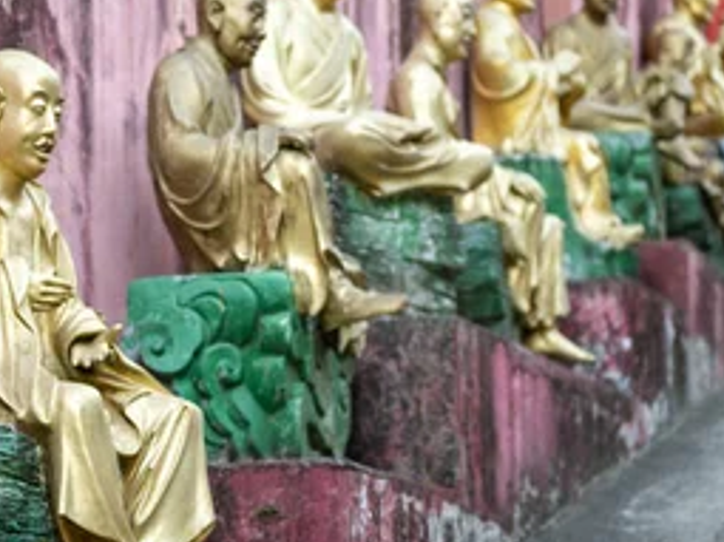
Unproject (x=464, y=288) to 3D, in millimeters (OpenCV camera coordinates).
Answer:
(371, 62, 9535)

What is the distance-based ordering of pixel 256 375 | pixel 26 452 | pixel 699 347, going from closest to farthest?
pixel 26 452 → pixel 256 375 → pixel 699 347

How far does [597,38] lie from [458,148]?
4.32 meters

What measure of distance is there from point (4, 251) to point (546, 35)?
23.6 ft

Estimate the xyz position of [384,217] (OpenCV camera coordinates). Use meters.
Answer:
(0.08, -0.19, 9.17)

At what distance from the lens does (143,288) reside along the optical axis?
7.94 metres

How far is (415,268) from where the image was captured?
9198 mm

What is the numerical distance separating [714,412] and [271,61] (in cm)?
319

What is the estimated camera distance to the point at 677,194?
1286cm

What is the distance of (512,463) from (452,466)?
2.08 feet

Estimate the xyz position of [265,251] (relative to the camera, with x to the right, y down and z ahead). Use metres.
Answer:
(-0.30, -0.06, 8.12)

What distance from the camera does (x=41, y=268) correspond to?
687 centimetres

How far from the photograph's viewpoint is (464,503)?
864cm

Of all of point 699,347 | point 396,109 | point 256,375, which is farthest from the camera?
point 699,347

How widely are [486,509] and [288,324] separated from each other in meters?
1.37

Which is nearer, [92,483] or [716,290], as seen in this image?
[92,483]

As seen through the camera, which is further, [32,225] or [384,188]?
[384,188]

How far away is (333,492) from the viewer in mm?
7545

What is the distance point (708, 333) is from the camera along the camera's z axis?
12.1m

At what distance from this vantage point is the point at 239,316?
25.7 feet

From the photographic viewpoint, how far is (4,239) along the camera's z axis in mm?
6788

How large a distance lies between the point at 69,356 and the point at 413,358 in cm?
216

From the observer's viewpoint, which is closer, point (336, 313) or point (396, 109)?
point (336, 313)
